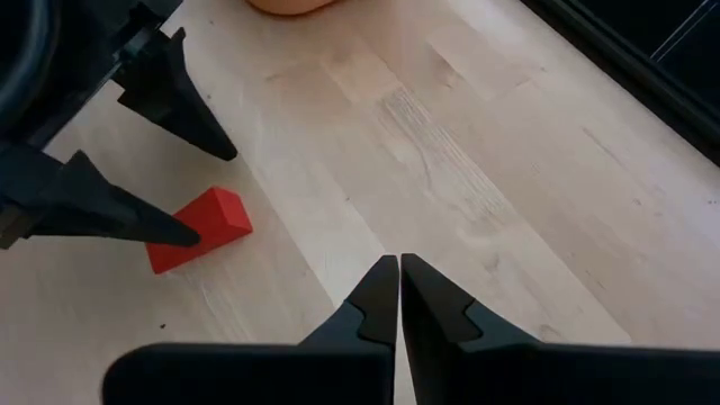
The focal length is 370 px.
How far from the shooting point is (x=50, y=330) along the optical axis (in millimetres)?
209

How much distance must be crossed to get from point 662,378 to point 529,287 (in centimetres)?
21.4

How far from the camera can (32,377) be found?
0.198 m

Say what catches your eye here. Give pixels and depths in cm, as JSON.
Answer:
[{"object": "red block", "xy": [214, 222], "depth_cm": 21.9}]

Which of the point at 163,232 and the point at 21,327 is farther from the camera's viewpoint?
the point at 21,327

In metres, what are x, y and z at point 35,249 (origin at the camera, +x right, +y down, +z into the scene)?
(-0.208, 0.028, 0.228)

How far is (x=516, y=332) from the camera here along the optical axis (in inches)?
2.38

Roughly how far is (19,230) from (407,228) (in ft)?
0.637

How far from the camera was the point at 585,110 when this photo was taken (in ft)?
0.965

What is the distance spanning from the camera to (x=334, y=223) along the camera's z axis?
0.244 metres

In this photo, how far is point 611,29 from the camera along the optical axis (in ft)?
1.019

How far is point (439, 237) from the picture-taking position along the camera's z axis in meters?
0.243

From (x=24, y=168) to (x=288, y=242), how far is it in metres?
0.136

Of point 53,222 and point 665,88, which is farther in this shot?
point 665,88

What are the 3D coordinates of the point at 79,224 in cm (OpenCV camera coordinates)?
(-13.0, 0.9, 16.4)

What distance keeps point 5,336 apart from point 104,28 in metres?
0.183

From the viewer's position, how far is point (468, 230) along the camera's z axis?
0.246 m
